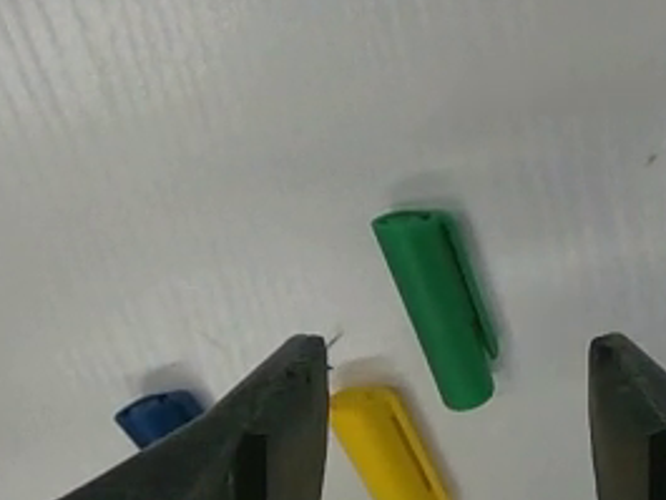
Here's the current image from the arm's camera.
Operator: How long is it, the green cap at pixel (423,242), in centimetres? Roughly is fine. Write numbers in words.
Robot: Four centimetres.
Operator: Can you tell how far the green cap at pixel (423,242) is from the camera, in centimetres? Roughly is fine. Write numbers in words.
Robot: Eighteen centimetres.
